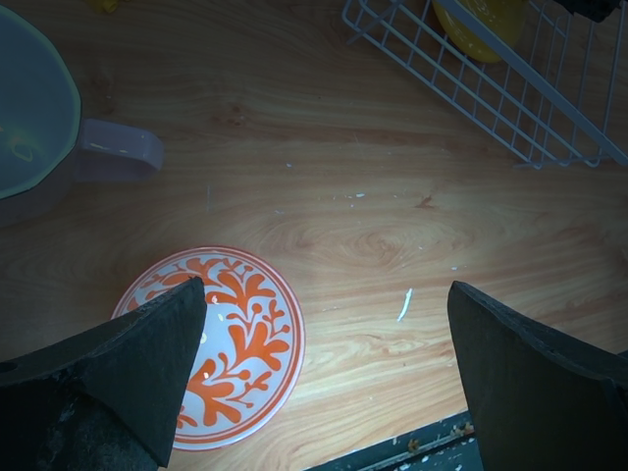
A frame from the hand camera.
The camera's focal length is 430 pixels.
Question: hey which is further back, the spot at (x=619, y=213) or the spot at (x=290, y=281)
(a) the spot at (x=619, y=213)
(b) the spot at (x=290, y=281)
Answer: (a) the spot at (x=619, y=213)

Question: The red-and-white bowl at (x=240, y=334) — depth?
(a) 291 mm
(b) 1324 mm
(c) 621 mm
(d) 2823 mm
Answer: (a) 291 mm

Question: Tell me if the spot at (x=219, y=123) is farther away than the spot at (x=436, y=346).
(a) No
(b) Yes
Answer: (a) No

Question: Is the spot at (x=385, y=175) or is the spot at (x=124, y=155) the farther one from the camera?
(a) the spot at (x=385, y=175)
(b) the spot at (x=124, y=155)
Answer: (a) the spot at (x=385, y=175)

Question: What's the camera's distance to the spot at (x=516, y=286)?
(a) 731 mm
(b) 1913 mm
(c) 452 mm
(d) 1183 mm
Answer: (c) 452 mm

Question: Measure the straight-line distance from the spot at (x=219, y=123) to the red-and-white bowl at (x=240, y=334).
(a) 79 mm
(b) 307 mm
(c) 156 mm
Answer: (c) 156 mm

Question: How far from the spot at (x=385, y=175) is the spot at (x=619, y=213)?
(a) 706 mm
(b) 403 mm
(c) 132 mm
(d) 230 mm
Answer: (b) 403 mm

